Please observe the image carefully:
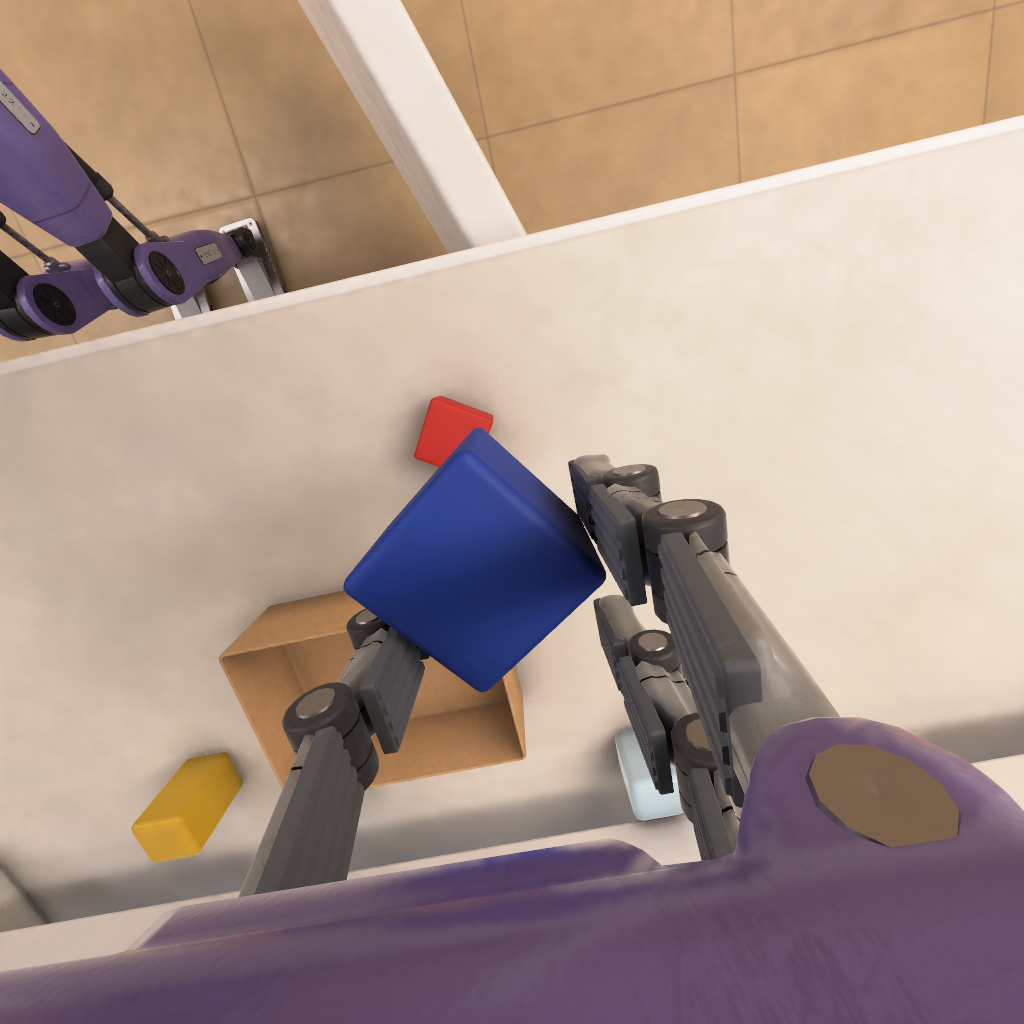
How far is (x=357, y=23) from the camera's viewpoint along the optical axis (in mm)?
350

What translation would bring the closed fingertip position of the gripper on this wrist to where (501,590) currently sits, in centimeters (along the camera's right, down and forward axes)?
(-0.2, -0.9, -3.2)

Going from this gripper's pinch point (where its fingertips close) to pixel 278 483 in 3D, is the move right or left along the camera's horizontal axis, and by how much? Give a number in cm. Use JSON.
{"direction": "left", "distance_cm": 20.6}

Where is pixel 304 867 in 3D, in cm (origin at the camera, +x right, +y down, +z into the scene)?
(-3.1, 5.4, 6.6)

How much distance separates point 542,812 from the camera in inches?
20.22

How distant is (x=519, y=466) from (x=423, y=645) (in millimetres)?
61

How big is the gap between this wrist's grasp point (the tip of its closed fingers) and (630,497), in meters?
0.062

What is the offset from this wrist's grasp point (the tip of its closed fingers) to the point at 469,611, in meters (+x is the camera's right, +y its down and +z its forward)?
(-0.011, -0.003, -0.030)

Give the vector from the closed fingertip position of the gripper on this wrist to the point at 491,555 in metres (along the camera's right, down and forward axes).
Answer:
(-0.005, -0.018, -0.035)

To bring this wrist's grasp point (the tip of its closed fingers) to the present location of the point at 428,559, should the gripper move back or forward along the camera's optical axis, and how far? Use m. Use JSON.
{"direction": "back", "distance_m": 0.035}

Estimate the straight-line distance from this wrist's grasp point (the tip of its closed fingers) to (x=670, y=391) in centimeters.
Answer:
29.4

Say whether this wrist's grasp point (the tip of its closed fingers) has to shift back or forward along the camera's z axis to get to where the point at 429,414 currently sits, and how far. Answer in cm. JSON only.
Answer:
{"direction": "forward", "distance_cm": 19.1}

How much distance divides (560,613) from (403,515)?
1.85 inches

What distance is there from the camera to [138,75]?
1.028 meters

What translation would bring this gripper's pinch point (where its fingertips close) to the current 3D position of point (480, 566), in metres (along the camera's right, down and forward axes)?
(-0.008, -0.015, -0.034)

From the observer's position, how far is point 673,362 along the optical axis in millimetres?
365

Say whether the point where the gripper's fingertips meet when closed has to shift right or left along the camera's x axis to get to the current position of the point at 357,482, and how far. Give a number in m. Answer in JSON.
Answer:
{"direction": "left", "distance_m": 0.137}

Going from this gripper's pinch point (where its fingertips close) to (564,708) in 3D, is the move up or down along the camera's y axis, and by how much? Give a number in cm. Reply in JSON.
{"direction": "down", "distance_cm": 18.0}

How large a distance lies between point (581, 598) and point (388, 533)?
51 mm

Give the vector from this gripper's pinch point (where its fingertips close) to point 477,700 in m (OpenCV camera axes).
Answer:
(-0.036, 0.168, 0.315)
